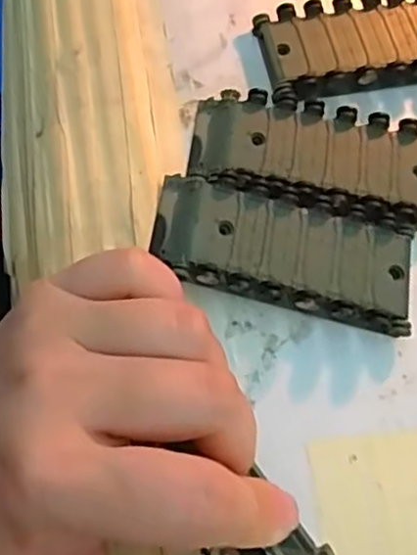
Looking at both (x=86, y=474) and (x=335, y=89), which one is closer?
(x=86, y=474)

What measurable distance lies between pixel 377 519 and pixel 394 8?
209 mm

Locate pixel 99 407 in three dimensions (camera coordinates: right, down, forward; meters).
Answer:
(-0.028, 0.032, 0.171)

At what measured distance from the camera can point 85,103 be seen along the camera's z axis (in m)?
0.270

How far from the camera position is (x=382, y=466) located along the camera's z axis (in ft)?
0.835

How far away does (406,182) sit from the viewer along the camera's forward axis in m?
0.276

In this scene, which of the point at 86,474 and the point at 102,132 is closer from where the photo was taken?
the point at 86,474

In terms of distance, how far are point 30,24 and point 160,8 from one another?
6.3 cm

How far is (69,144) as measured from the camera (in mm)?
264

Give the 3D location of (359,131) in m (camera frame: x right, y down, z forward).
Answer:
(0.062, -0.062, 0.278)

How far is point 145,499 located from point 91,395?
0.028m

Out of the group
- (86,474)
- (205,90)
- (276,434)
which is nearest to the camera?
(86,474)

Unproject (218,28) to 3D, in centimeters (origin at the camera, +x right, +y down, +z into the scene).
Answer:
(0.6, -11.7, 29.7)

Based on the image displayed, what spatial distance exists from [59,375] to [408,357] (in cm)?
14.6

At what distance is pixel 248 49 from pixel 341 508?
0.190 metres

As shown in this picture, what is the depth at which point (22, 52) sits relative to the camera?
28.2 centimetres

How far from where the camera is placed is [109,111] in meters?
0.270

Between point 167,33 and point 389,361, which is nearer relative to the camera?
point 389,361

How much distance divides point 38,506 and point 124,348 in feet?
0.142

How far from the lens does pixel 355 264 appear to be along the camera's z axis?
0.261 m

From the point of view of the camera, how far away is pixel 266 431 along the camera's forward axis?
252mm

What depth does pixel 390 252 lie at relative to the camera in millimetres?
265

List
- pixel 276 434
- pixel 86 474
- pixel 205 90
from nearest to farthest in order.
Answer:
pixel 86 474, pixel 276 434, pixel 205 90
